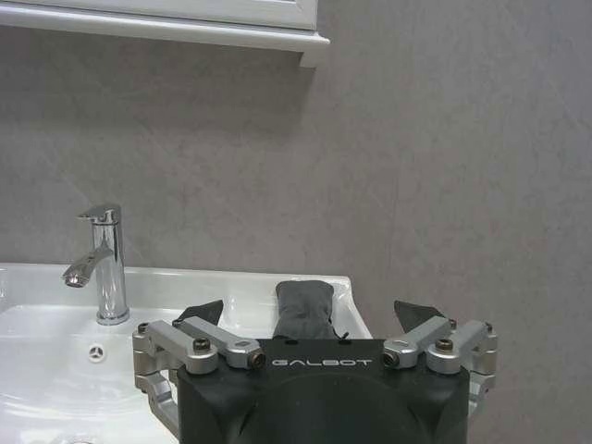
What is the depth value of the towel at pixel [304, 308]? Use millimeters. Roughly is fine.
550 mm.
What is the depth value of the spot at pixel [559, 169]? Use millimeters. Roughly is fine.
656 mm.
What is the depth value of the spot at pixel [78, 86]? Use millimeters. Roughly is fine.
574 mm.
